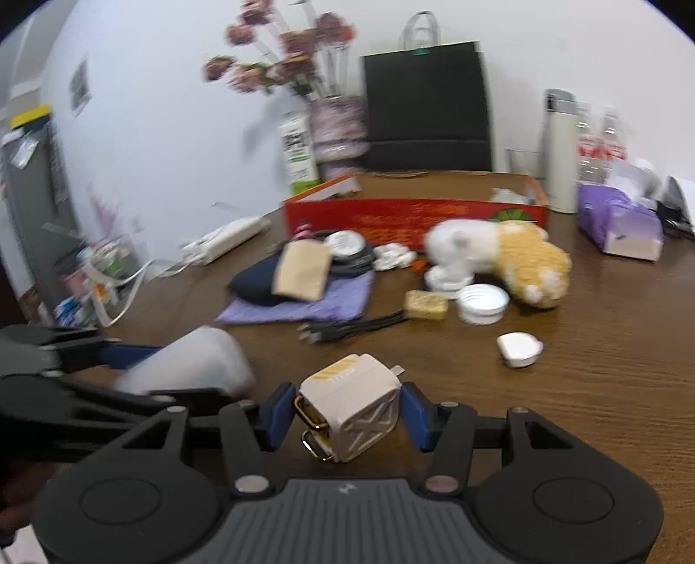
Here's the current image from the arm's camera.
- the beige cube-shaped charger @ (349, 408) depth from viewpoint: 0.121 m
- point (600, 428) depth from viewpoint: 0.137 m
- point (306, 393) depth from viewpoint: 0.127 m
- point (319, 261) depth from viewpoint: 0.307 m
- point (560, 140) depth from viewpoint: 0.409 m
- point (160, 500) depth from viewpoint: 0.045 m
